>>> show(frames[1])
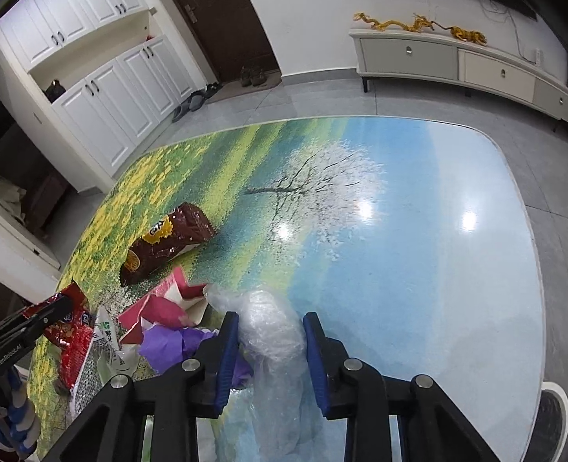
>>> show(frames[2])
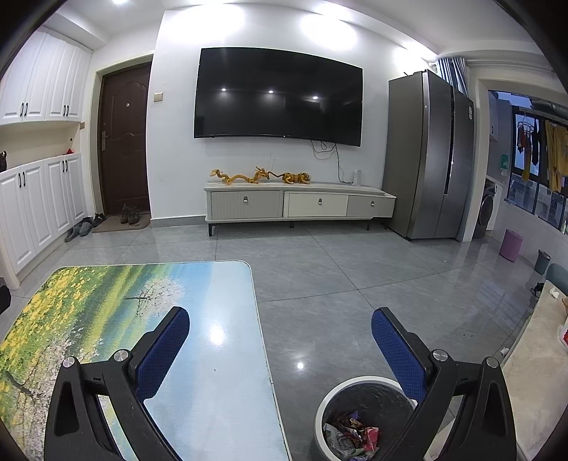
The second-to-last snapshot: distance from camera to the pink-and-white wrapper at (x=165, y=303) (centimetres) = 12.9
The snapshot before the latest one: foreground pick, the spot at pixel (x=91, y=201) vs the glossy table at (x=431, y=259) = glossy table at (x=431, y=259)
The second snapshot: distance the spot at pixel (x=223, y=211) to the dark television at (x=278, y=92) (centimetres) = 117.1
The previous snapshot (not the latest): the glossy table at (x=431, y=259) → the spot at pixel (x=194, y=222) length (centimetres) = 17.7
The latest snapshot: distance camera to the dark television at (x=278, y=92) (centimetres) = 156.6
